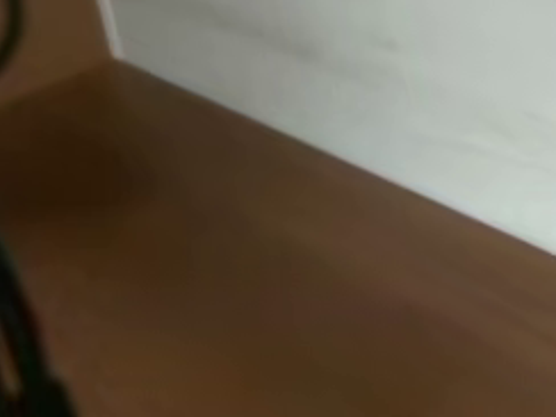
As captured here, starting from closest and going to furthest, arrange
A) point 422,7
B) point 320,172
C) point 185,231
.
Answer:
1. point 422,7
2. point 185,231
3. point 320,172

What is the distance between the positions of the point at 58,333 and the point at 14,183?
27.4cm

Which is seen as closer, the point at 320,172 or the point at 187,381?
the point at 187,381

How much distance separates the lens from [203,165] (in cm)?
93.1

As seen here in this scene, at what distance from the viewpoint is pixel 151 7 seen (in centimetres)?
105.5

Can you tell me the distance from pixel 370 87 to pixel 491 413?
390 mm

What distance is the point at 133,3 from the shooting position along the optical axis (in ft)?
3.546

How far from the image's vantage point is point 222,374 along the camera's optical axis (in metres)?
0.661

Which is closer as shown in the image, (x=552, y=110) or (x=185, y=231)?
(x=552, y=110)

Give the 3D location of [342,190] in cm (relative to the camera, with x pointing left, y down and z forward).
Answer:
(-7.8, -2.1, 86.3)

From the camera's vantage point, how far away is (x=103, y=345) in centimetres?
70.5

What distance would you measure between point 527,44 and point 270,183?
0.353 metres

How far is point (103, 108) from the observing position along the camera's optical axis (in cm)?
105.9

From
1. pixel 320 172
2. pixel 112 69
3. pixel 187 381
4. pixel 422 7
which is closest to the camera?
pixel 187 381

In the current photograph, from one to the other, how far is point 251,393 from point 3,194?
0.434m

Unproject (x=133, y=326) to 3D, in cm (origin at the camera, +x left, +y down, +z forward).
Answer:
(13.2, 11.1, 72.0)

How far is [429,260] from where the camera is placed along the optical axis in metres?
0.754

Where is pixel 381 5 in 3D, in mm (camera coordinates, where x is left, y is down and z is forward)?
(-108, -208, 758)

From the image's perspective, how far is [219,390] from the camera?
25.49 inches

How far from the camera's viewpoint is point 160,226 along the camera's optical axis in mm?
841

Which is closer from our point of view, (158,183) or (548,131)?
(548,131)

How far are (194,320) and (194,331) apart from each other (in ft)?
0.047

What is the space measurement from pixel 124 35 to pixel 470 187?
60.2 centimetres
